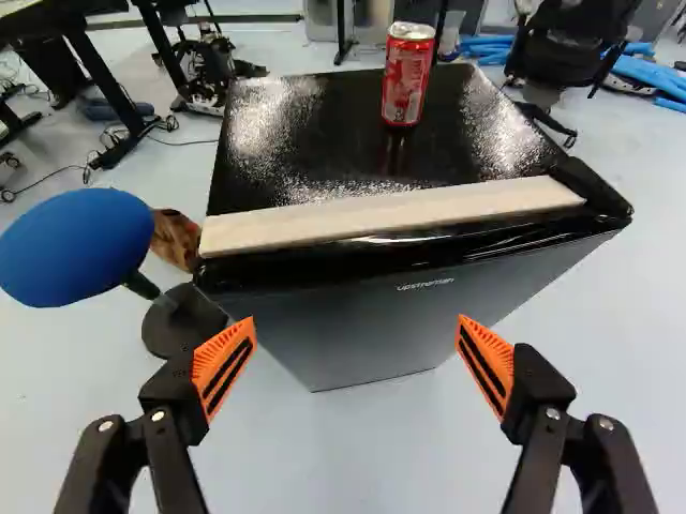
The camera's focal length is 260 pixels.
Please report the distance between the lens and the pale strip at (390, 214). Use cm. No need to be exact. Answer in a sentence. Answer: The estimated depth of the pale strip at (390, 214) from the camera is 28 centimeters.
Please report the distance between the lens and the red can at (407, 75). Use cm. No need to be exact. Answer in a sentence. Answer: The estimated depth of the red can at (407, 75) from the camera is 32 centimeters.
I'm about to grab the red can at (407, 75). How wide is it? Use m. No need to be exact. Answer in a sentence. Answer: The width across the red can at (407, 75) works out to 0.06 meters.
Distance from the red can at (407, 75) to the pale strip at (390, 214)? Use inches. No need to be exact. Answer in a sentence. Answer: The distance from the pale strip at (390, 214) to the red can at (407, 75) is 7 inches.
